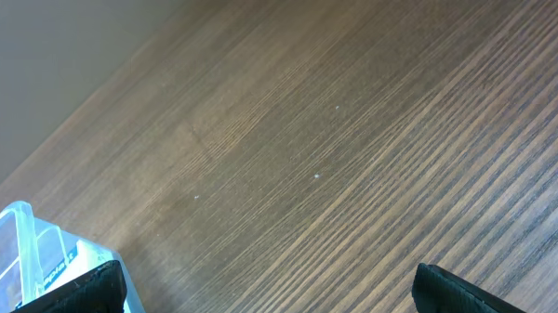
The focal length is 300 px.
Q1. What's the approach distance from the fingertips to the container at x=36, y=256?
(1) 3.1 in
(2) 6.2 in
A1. (1)

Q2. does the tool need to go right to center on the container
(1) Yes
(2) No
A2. (2)

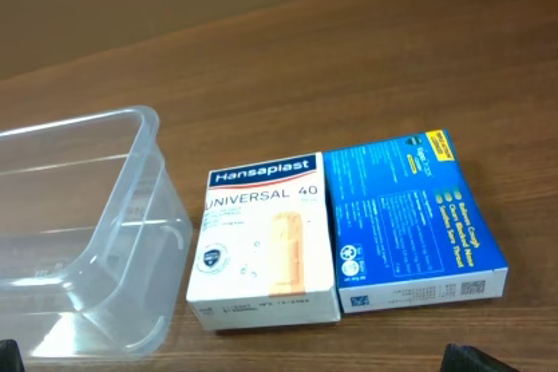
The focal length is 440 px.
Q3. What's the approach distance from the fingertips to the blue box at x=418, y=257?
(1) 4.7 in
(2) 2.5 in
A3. (1)

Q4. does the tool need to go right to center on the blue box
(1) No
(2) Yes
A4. (2)

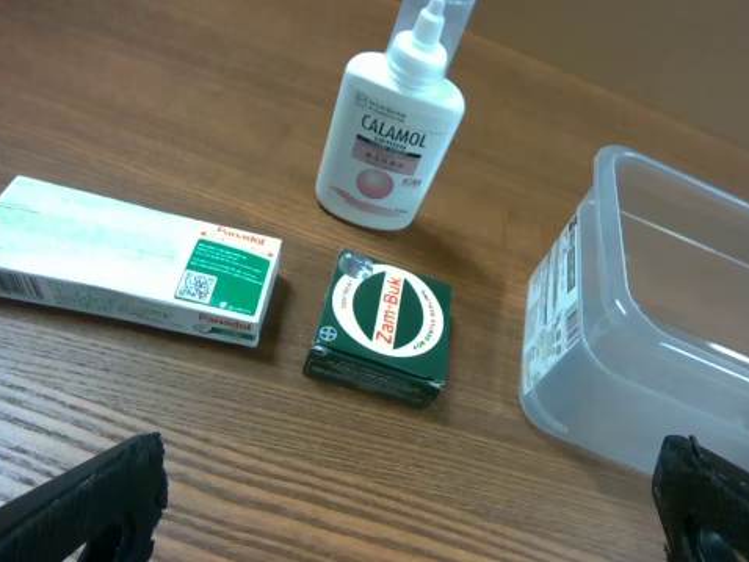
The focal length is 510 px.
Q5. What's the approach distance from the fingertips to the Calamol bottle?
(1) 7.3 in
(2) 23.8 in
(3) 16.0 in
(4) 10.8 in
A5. (1)

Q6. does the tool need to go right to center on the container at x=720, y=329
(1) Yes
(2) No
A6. (1)

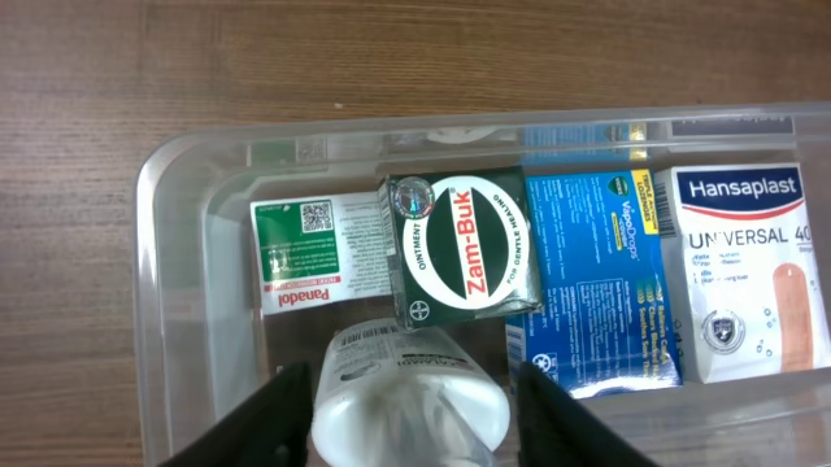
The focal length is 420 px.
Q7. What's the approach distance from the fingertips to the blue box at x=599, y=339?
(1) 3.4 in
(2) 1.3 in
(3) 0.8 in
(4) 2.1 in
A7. (1)

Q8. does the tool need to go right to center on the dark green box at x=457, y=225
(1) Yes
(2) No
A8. (1)

